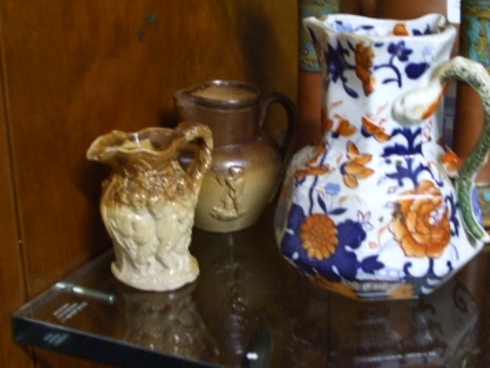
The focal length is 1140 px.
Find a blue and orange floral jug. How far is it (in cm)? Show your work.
Location: (385, 162)
Edges: (371, 297), (401, 22)
Size in the image = sqrt((401 - 371)^2 + (297 - 22)^2) = 277 px
Physical size ≈ 18.1 cm
Distance = focal length * physical size / size in the image = 1140 * 18.1 / 277 = 74.5 cm
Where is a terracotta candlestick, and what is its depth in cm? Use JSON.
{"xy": [468, 105], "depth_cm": 87.7}
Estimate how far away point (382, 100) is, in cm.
74.8
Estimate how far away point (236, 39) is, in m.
0.941
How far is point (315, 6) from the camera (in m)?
0.872
